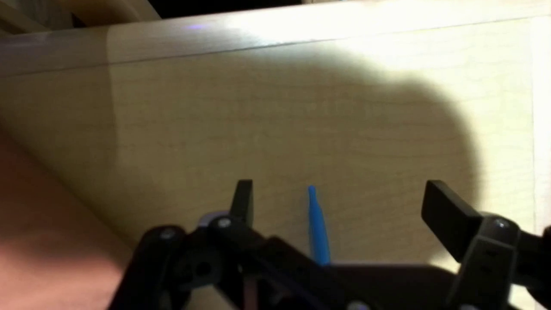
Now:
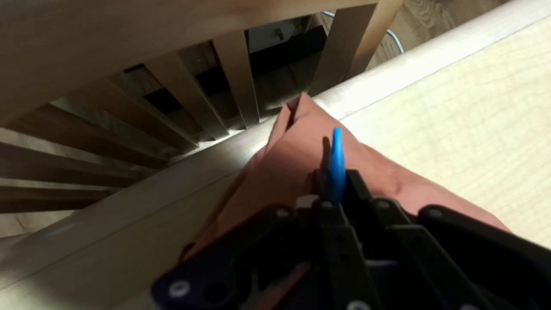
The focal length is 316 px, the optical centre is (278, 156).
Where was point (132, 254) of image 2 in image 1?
out of view
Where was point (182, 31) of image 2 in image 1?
out of view
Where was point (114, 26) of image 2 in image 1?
out of view
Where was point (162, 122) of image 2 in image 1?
out of view
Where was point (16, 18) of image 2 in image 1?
out of view
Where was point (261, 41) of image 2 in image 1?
out of view
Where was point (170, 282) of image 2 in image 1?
on the gripper
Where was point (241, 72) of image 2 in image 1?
out of view
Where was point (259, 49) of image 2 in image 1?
out of view
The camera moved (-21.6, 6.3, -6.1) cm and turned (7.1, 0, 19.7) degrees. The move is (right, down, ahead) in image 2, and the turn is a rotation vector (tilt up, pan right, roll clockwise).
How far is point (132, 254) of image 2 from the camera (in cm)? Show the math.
In image 1: out of view, so can't triangulate
Estimated depth ≈ 22.7 cm
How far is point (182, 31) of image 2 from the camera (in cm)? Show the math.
In image 1: out of view, so can't triangulate
Estimated depth ≈ 17.2 cm
